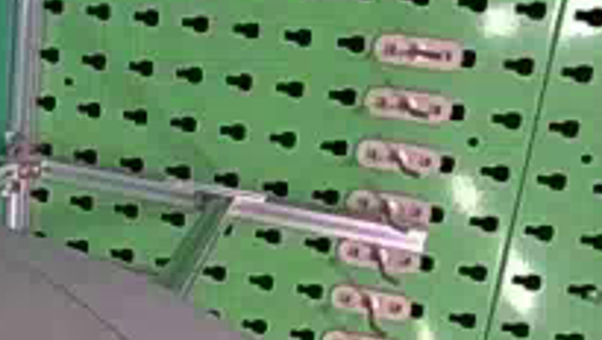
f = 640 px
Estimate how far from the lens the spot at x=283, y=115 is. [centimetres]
The depth is 62 centimetres.
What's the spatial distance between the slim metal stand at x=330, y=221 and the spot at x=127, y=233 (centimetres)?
Best guess: 21 centimetres.
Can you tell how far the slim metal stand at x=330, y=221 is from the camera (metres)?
0.61 metres or so.
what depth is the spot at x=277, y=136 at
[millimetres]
Somewhere near 637 millimetres.
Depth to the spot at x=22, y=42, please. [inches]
The depth is 23 inches.
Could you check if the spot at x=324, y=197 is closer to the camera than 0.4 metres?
No.
